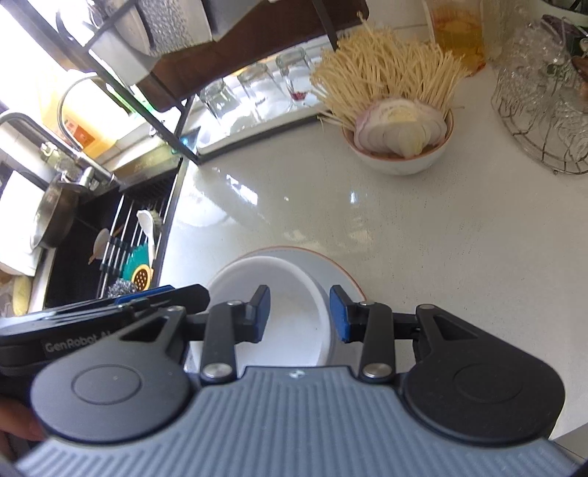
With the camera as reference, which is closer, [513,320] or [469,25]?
[513,320]

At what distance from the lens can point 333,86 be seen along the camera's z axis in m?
0.250

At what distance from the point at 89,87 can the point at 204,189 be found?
53.9 cm

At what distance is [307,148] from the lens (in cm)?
36.6

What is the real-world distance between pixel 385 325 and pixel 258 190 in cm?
30.9

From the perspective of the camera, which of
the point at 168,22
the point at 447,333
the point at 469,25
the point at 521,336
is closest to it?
the point at 447,333

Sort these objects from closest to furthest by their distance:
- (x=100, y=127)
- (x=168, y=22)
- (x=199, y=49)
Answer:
(x=168, y=22) → (x=199, y=49) → (x=100, y=127)

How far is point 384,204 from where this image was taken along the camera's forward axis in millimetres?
287

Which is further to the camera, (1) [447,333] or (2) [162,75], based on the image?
(2) [162,75]

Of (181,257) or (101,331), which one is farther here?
(181,257)

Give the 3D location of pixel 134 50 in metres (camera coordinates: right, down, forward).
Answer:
(-0.213, -0.229, 0.248)

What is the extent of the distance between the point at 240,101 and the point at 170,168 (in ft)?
0.646

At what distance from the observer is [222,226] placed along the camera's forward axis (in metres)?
0.364

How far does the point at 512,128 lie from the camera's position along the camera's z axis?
0.248m

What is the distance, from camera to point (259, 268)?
0.645ft

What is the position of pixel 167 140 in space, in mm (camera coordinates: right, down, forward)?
(-209, -138, 384)

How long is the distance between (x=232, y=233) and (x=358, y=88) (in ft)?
0.772

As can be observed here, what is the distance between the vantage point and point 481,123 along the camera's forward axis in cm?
27.6

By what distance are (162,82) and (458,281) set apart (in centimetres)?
50.4

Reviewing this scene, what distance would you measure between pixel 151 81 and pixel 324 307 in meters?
0.439

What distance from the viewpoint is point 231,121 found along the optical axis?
0.449 meters

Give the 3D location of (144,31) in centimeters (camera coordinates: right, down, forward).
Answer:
(-18.8, -24.0, 22.7)

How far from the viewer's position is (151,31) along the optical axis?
23.2 centimetres
